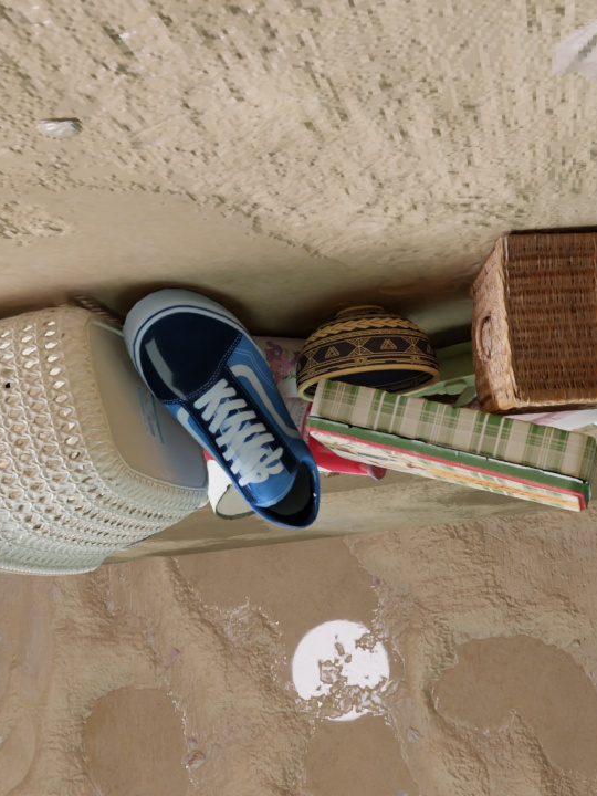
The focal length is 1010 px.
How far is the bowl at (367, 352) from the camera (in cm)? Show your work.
Edge pixels: (295, 367), (436, 356)
Real size parallel to the image plane ~ 11.1 cm
Size in the image = sqrt((436 - 295)**2 + (367 - 356)**2) = 141 px
Distance = focal length * real size / size in the image = 1010 * 11.1 / 141 = 79.5 cm
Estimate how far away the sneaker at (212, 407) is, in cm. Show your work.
Edge pixels: (139, 300), (318, 511)
Real size parallel to the image plane ~ 20.7 cm
Size in the image = sqrt((318 - 139)**2 + (511 - 300)**2) = 277 px
Distance = focal length * real size / size in the image = 1010 * 20.7 / 277 = 75.5 cm
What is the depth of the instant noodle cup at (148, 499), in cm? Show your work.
Edge pixels: (71, 539), (207, 471)
Real size parallel to the image plane ~ 17.1 cm
Size in the image = sqrt((207 - 71)**2 + (539 - 471)**2) = 152 px
Distance = focal length * real size / size in the image = 1010 * 17.1 / 152 = 113.6 cm
